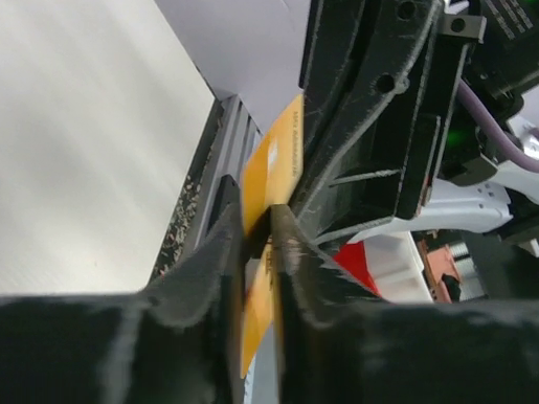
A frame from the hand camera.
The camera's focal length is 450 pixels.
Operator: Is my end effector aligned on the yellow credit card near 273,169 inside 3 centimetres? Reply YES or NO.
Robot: YES
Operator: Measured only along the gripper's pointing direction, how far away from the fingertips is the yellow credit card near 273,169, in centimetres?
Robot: Estimated 0.5 centimetres.
